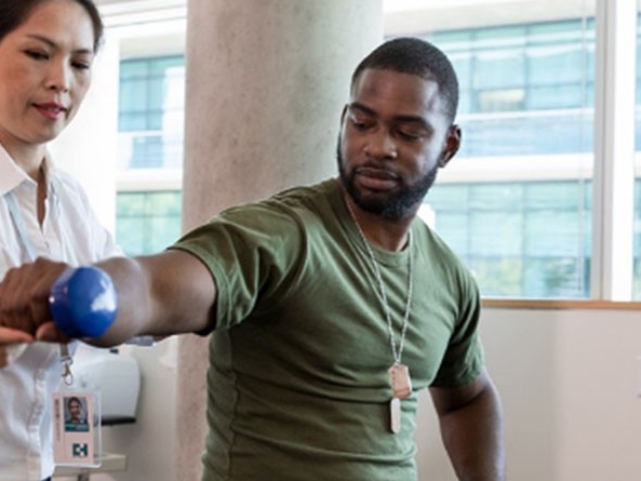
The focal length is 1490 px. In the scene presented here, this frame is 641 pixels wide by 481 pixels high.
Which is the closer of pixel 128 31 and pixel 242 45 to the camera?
pixel 242 45

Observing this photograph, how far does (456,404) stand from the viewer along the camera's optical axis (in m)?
2.38

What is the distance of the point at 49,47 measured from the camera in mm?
1898

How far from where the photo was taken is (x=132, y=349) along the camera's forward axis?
5.39 meters

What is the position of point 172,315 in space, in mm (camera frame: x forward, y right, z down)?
(1604, -159, 80)

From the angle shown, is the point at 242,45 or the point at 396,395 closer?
the point at 396,395

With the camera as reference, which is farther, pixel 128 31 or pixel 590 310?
pixel 128 31

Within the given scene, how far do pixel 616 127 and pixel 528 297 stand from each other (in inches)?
23.2

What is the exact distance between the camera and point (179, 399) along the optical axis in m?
4.46

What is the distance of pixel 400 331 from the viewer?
202 centimetres

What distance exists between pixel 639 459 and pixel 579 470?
190 millimetres

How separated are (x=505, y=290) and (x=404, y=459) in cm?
278

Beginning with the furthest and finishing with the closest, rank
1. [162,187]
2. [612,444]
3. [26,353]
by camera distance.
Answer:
[162,187] → [612,444] → [26,353]

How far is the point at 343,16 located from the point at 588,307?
1.09 meters

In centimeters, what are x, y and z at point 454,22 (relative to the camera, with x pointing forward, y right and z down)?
(497, 45, -73)

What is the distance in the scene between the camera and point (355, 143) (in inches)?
80.1

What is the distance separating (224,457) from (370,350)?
24 centimetres

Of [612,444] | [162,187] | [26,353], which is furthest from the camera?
[162,187]

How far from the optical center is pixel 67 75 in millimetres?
1899

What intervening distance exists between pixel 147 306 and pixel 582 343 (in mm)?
2900

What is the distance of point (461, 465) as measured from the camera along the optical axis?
7.78ft

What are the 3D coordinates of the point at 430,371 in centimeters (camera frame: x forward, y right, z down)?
(209, 16, 18)

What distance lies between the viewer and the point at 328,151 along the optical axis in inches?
168
